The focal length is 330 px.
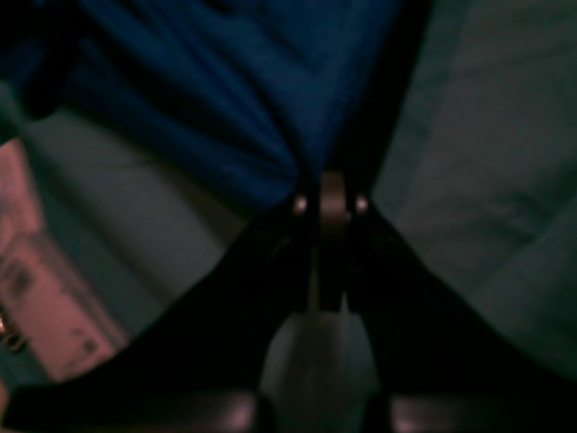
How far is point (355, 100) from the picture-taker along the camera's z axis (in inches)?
5.00

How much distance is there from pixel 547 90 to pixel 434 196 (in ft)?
0.181

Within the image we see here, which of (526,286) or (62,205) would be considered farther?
(62,205)

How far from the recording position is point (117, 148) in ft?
0.626

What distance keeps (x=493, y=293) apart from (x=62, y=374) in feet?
0.746

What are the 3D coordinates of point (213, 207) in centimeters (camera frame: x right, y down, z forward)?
(-3.7, -0.4, 16.8)

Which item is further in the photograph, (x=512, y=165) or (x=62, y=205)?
(x=62, y=205)

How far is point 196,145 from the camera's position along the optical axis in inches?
6.17

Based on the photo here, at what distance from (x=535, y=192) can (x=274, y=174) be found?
4.00 inches

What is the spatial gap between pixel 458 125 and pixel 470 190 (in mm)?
26

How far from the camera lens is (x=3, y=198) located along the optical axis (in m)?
0.234

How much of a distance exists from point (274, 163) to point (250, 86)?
0.114ft

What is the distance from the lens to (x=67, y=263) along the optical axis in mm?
210

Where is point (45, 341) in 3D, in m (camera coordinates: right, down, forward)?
(-0.138, 0.071, 0.201)

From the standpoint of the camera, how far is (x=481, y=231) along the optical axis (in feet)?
0.394

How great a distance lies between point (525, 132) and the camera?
11.3 centimetres

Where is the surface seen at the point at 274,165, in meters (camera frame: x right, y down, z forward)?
(-0.005, -0.021, 0.137)

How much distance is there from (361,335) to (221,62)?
134mm

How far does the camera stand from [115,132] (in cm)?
19.2

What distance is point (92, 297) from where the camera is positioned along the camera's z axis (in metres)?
0.201

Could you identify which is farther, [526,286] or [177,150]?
[177,150]
